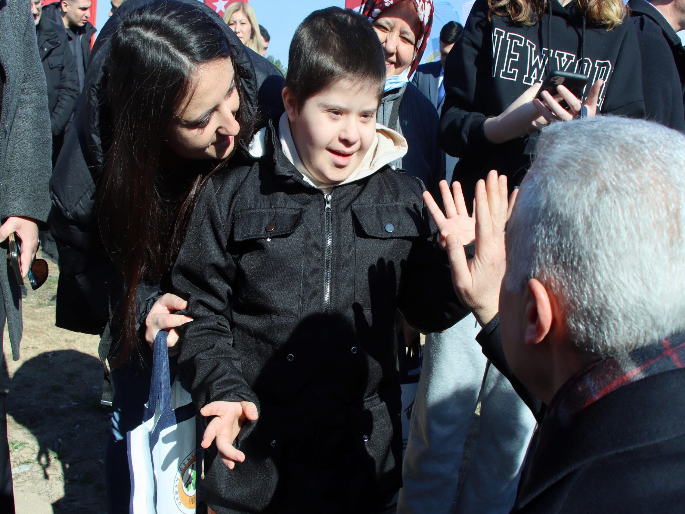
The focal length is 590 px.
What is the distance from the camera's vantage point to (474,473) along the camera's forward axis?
2246mm

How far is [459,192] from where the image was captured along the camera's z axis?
1.63m

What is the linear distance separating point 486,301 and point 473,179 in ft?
2.77

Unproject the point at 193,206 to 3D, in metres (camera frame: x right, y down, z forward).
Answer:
(-0.43, -0.15, 1.72)

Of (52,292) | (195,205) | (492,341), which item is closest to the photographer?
(492,341)

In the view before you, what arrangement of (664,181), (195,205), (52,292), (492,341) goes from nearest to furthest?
(664,181) < (492,341) < (195,205) < (52,292)

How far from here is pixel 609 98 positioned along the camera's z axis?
205 cm

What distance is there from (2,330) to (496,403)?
1.81 m

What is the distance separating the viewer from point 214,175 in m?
1.76

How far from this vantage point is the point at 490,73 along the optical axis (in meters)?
2.15

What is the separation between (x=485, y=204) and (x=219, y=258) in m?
0.74

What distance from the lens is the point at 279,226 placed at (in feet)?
5.41

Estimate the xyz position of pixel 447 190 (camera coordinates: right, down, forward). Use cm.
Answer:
(29, -19, 164)

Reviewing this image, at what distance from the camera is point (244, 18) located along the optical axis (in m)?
4.42

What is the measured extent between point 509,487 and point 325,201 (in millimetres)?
1348

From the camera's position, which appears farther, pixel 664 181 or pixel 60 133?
pixel 60 133

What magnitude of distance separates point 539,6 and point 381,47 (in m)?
0.77

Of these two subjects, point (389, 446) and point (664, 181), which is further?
point (389, 446)

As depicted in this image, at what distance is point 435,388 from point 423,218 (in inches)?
28.7

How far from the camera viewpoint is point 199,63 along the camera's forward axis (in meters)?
1.61

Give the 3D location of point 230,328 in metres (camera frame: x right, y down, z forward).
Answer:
(-0.33, 0.21, 1.73)

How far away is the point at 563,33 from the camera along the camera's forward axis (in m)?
2.08
